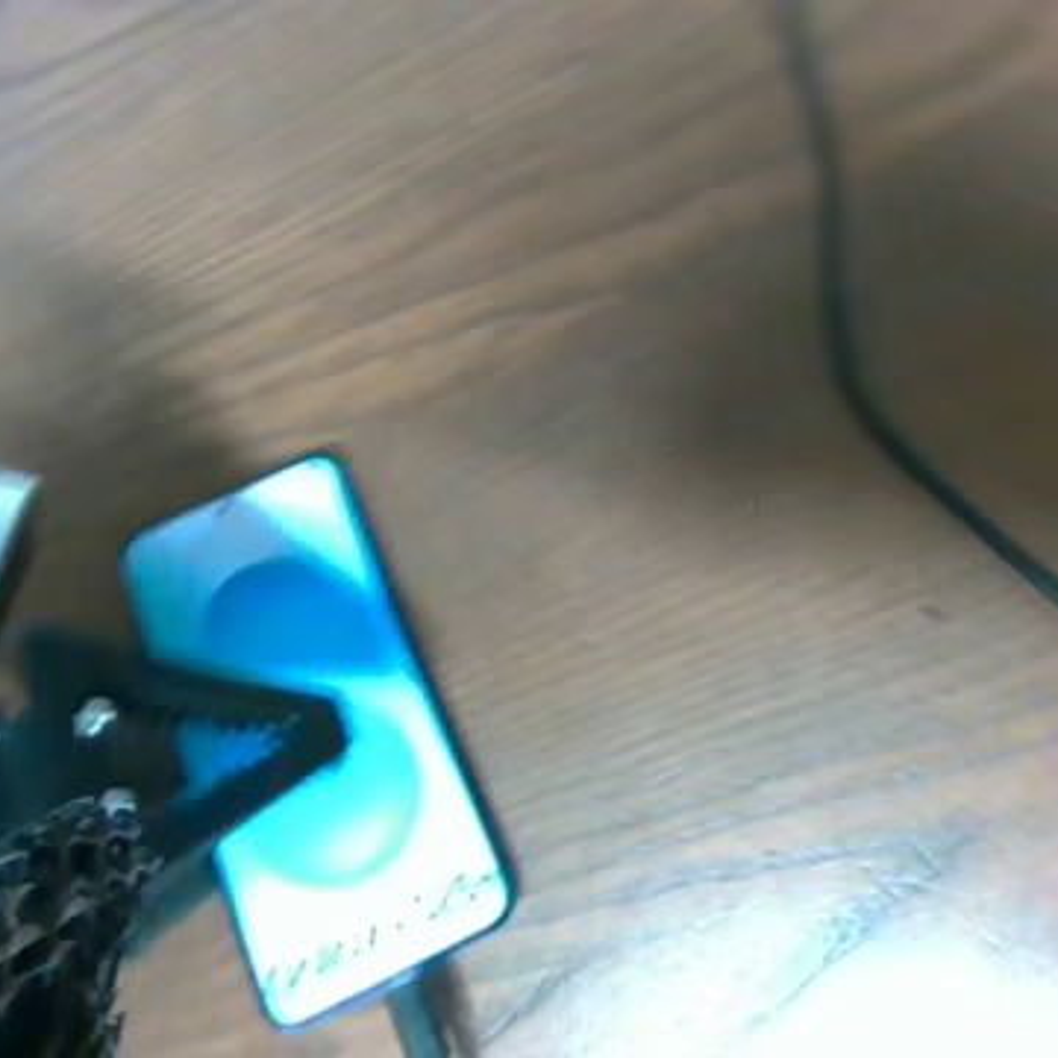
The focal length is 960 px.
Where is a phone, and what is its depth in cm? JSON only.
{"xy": [362, 868], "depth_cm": 27.9}
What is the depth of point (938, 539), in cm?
26.0
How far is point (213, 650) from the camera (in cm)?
31.2
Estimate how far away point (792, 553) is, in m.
0.271
